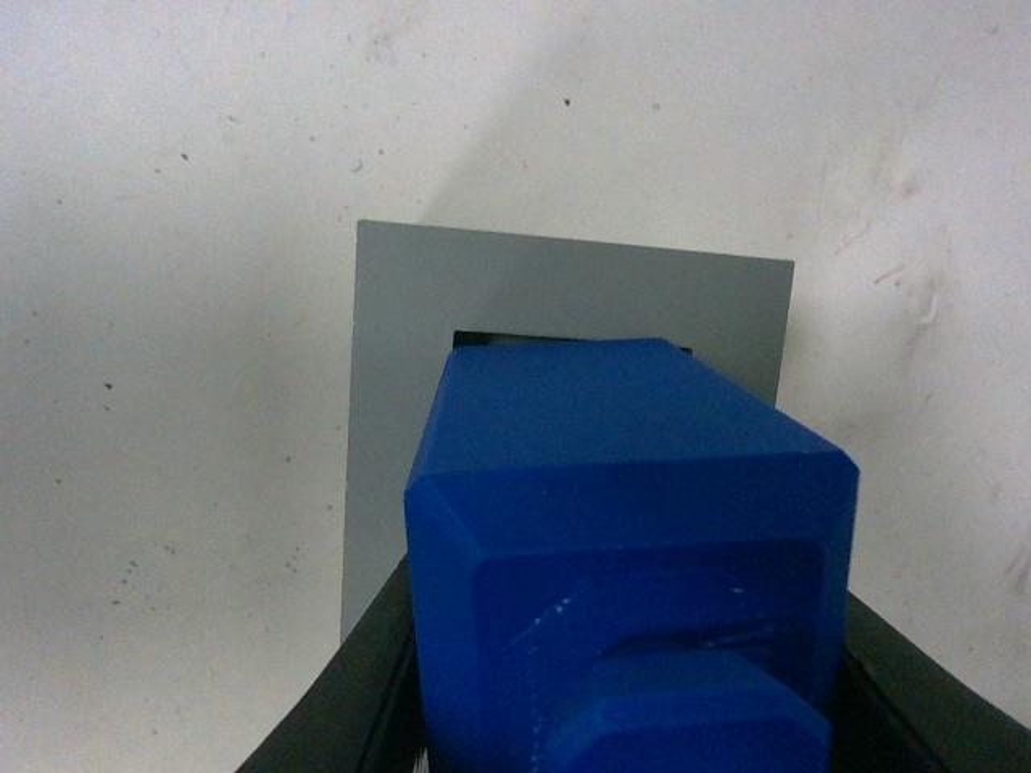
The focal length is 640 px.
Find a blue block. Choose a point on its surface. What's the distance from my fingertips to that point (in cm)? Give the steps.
Where the fingertips would meet: pixel (566, 538), depth ≈ 10.0 cm
Blue block: pixel (609, 503), depth ≈ 6.2 cm
Forward = object depth - fingertip depth = 6.2 - 10.0 = -3.8 cm
Right of the fingertips ≈ 0.1 cm
Down from the fingertips ≈ -1.2 cm
Distance = sqrt(forward^2 + right^2 + down^2) = sqrt((-3.8)^2 + 0.1^2 + (-1.2)^2) = 4.0 cm
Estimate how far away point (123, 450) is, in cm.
20.7
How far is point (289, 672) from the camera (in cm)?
22.2
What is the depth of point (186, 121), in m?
0.197
